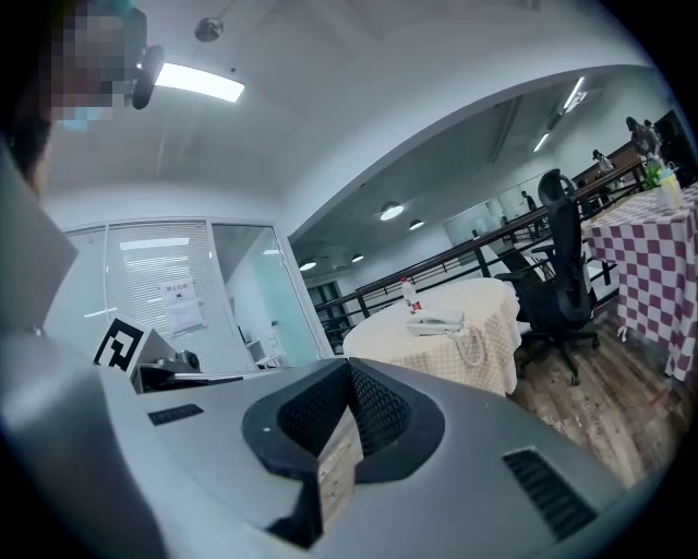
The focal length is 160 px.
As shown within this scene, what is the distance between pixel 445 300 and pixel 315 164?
2289mm

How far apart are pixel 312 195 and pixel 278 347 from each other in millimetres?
2624

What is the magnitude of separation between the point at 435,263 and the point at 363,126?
1.783 metres

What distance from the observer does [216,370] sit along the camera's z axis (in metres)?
1.150

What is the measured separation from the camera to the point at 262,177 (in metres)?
2.324

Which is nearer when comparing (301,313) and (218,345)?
(218,345)

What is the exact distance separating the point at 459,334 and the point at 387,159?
181.5 centimetres

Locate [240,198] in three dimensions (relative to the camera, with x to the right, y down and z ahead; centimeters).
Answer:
(-151.9, -113.6, 197.2)

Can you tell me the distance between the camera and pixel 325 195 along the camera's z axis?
1950 mm

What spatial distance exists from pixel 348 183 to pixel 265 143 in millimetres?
1678

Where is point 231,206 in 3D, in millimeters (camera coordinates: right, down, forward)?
(-1544, -951, 1841)

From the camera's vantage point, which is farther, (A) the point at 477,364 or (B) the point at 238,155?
(B) the point at 238,155

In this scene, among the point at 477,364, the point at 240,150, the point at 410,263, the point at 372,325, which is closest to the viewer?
the point at 477,364

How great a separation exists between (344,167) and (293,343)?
2.598 meters

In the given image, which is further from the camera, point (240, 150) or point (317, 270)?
point (317, 270)

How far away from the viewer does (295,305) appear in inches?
88.63

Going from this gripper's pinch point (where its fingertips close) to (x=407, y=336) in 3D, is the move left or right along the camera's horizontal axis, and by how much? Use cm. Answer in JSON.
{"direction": "right", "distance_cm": 26.6}

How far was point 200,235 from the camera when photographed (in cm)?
141.7

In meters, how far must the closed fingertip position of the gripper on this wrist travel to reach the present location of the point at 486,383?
0.700

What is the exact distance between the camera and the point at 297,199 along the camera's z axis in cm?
227.1

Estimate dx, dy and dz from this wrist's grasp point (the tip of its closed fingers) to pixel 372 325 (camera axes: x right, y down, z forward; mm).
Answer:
(177, 271, 969)

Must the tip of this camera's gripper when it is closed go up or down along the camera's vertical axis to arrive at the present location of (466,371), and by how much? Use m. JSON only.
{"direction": "down", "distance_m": 0.265}

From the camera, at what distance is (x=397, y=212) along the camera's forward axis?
3.257 meters

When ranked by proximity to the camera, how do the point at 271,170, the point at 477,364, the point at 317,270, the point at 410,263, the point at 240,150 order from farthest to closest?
the point at 410,263
the point at 317,270
the point at 271,170
the point at 240,150
the point at 477,364

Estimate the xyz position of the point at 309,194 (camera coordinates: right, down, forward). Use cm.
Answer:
(-52.8, -115.5, 212.0)

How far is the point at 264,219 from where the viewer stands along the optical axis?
85.88 inches

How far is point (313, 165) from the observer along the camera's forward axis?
6.646 ft
